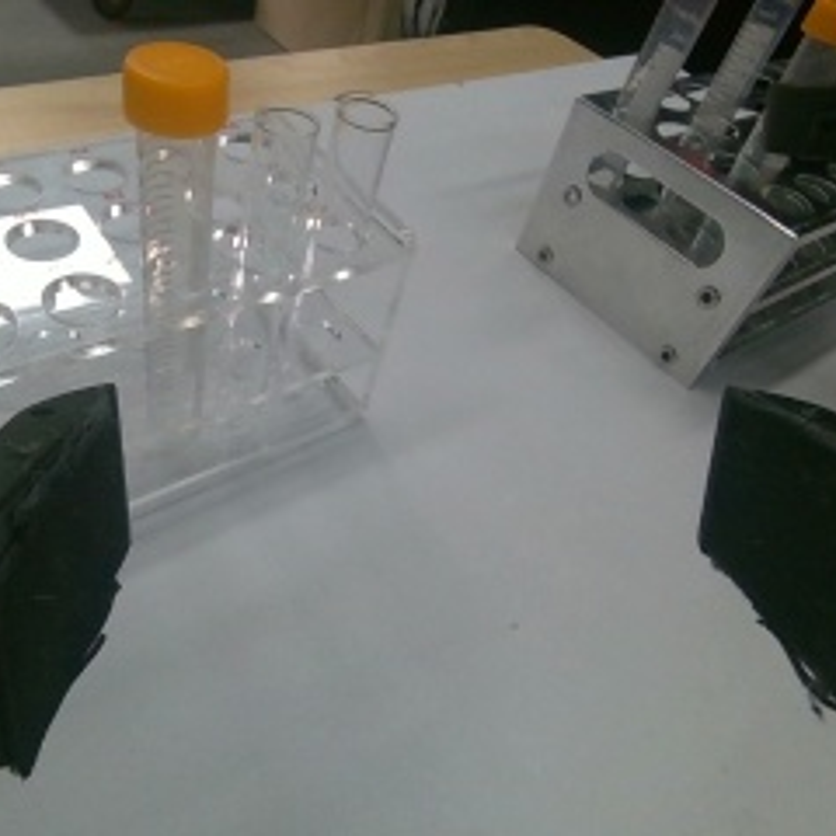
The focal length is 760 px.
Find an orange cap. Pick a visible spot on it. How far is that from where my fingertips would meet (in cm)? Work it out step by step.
Where the fingertips would meet: at (404, 431), depth ~ 11.2 cm
Orange cap: at (175, 74), depth ~ 14.5 cm
Forward = object depth - fingertip depth = 14.5 - 11.2 = 3.3 cm
Right of the fingertips ~ -4.1 cm
Down from the fingertips ~ -6.8 cm
Total distance = sqrt(forward**2 + right**2 + down**2) = sqrt(3.3**2 + (-4.1)**2 + (-6.8)**2) = 8.6 cm
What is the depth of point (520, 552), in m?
0.234
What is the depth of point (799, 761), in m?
0.202
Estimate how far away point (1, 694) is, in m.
0.066
